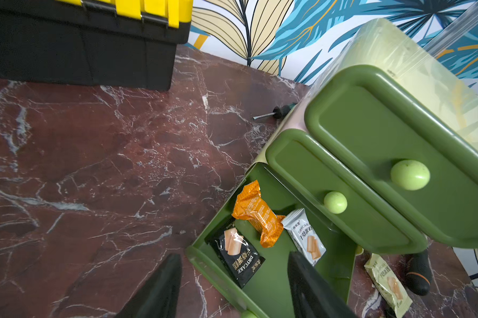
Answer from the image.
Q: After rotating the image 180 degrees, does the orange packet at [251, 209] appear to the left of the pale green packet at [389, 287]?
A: no
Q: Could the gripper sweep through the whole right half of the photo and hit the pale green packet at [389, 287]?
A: yes
